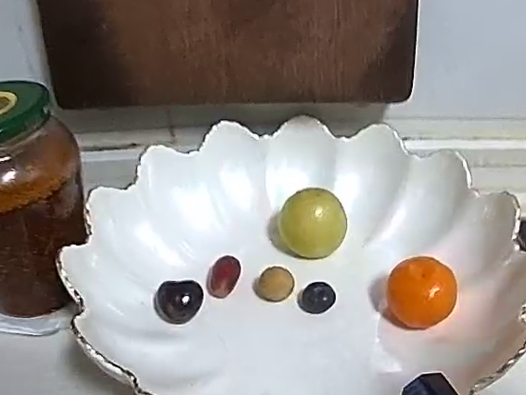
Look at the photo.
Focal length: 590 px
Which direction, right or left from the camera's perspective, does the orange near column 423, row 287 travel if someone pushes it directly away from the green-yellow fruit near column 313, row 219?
Right.
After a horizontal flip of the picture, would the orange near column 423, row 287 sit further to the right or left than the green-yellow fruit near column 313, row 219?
Left.
